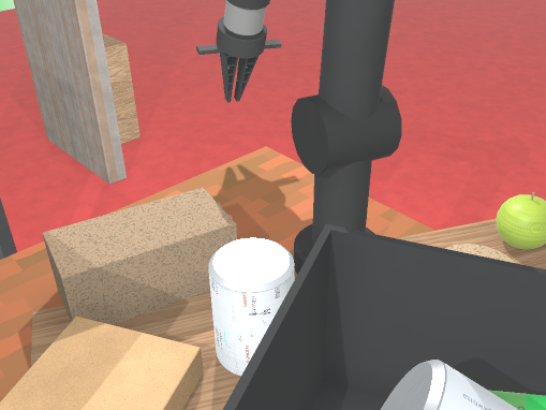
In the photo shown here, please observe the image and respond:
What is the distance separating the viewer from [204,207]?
64.5 centimetres

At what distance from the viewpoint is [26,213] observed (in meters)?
2.168

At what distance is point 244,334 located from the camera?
1.676ft

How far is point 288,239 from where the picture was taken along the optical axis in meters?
0.725

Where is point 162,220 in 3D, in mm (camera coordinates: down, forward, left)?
(16, 625, 115)

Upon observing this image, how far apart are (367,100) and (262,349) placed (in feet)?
0.913

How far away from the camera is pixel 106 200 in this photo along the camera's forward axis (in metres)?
2.236

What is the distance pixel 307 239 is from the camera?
0.665 m

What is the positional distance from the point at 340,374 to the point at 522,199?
32.0 cm

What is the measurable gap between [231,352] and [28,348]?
0.206 meters

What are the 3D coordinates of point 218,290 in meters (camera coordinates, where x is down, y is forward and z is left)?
(0.071, 0.499, 0.046)

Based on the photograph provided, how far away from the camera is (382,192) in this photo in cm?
226.0

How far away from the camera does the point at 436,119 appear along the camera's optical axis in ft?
9.200

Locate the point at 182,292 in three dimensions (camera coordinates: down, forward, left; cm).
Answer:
(9.2, 62.9, 9.5)

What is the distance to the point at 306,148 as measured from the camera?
1.913 ft
